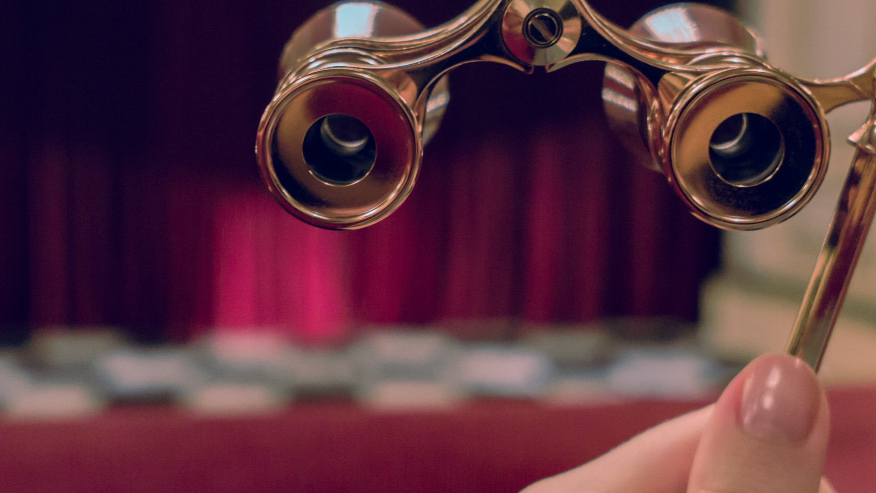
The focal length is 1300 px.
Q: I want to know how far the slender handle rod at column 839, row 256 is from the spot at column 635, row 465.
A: ~65 millimetres
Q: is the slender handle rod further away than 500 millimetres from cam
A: No
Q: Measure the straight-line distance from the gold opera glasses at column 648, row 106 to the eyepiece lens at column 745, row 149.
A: ~18 millimetres
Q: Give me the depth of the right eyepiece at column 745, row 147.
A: ~210 millimetres
